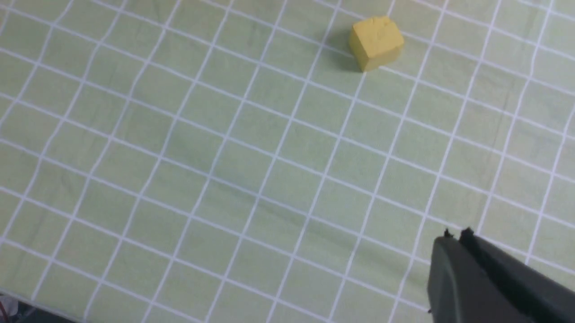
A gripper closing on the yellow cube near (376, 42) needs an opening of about 1.8 inches.
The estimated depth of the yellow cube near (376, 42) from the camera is 14.1 inches.
